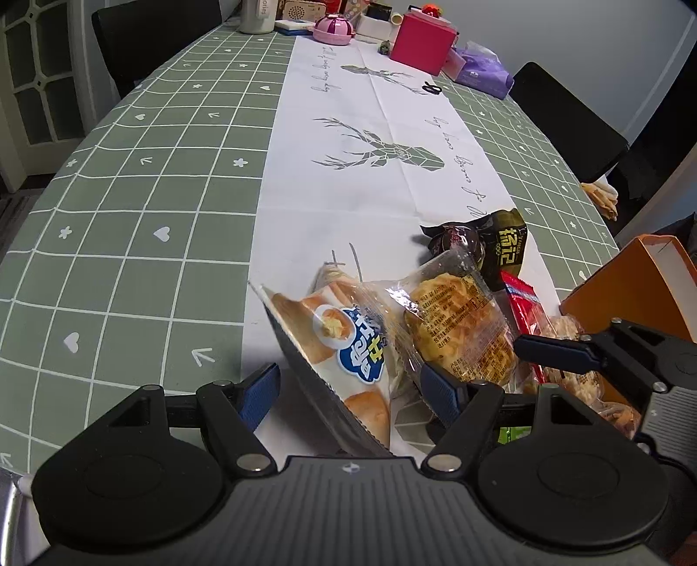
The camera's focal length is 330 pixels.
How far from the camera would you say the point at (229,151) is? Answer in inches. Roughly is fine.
It's roughly 11 inches from the lens.
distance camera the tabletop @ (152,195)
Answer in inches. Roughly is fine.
9 inches from the camera.
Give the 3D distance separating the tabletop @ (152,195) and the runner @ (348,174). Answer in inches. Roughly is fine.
That's roughly 7 inches.
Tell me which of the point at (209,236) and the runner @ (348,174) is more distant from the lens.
Looks like the runner @ (348,174).
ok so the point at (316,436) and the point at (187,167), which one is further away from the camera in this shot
The point at (187,167) lies farther out.
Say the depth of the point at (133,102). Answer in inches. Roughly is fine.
It's 12 inches away.
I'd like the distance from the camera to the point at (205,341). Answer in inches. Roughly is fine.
Looks like 7 inches.
